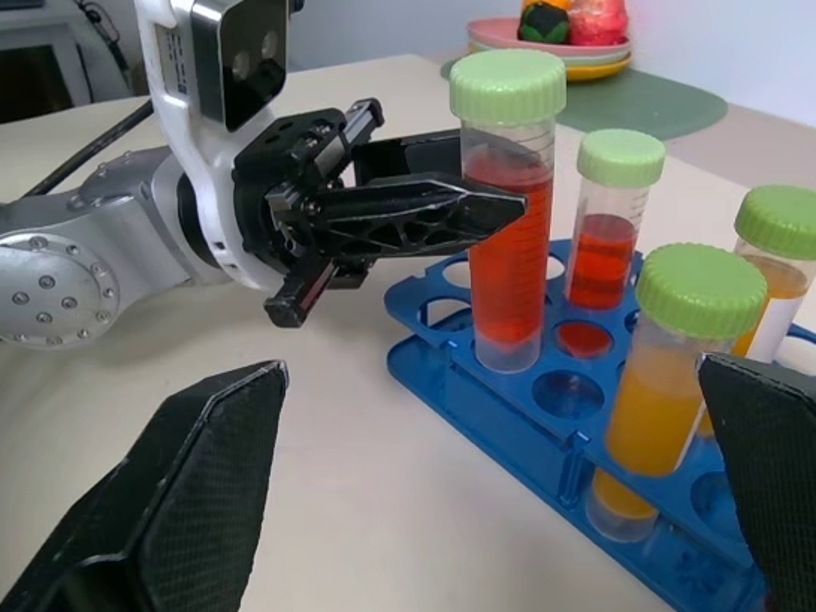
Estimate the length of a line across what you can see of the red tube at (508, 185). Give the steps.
True size ≈ 11.8 cm
Edges: (508, 51), (508, 370)
Size in the image = 370 − 51 = 319 px
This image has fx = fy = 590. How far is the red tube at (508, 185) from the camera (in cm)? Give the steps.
Distance = focal length × true size / size in the image = 590 × 11.8 / 319 = 21.8 cm
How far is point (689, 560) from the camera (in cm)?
20.6
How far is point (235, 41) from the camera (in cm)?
18.6
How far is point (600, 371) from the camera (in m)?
0.24
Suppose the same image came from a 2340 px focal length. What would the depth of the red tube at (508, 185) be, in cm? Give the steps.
Distance = focal length × true size / size in the image = 2340 × 11.8 / 319 = 86.6 cm
